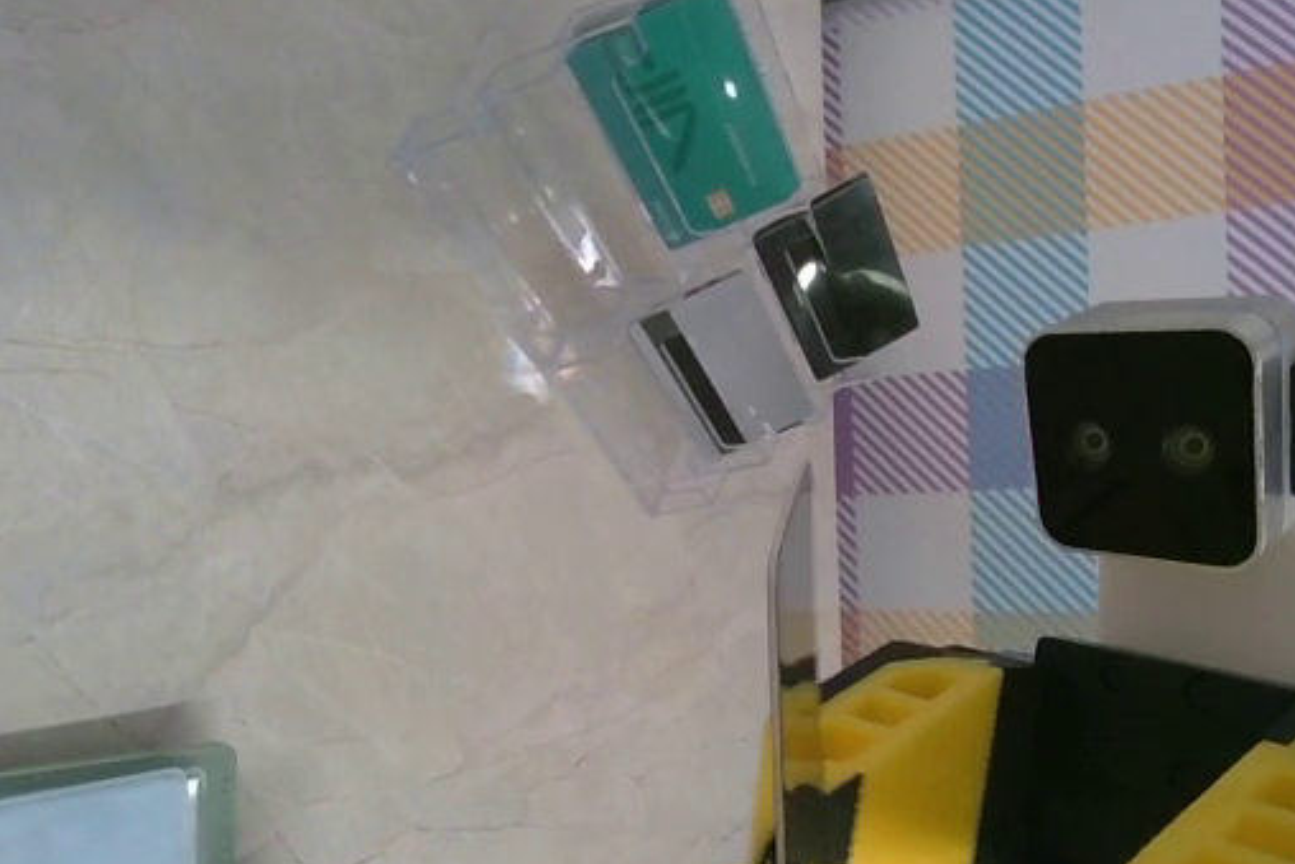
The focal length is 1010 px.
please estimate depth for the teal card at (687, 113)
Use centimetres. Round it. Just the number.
36
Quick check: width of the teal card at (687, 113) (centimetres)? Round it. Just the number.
6
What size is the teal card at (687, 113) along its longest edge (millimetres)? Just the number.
84
